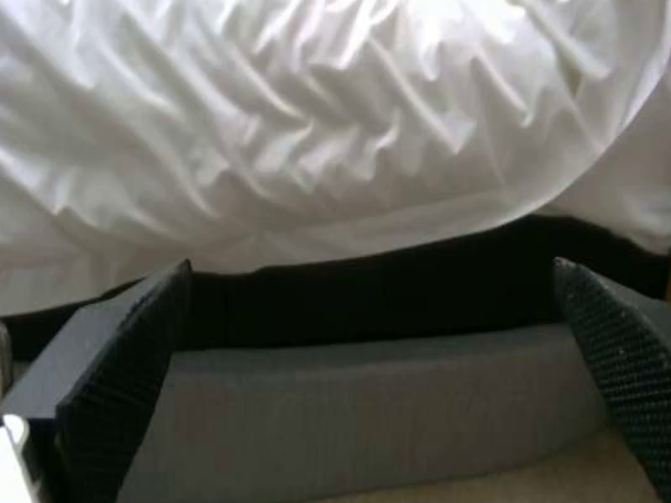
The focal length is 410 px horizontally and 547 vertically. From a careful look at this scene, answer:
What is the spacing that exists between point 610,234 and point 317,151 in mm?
496

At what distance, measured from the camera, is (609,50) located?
475 mm

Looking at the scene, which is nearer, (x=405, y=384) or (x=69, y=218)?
(x=69, y=218)

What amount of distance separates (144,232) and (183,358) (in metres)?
0.155

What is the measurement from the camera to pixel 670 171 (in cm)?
62.0

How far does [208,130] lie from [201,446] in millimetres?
319

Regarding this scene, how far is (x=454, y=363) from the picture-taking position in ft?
2.031

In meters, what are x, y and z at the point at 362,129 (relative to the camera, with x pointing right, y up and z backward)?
(0.031, 0.104, -0.467)

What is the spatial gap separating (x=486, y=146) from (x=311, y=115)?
210 mm

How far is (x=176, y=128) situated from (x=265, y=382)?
26.5cm

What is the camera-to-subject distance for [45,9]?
41.0cm

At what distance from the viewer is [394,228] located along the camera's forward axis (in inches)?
19.86

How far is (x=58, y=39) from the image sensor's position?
411mm

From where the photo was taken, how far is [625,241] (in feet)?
2.126

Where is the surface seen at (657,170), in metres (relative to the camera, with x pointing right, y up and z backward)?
(0.497, 0.093, -0.622)

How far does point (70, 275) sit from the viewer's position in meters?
0.462

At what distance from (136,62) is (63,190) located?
0.128 m

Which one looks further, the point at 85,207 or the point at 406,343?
the point at 406,343

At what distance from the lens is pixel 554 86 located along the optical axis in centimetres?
48.1

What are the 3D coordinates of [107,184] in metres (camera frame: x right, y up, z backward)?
(-0.244, 0.054, -0.436)
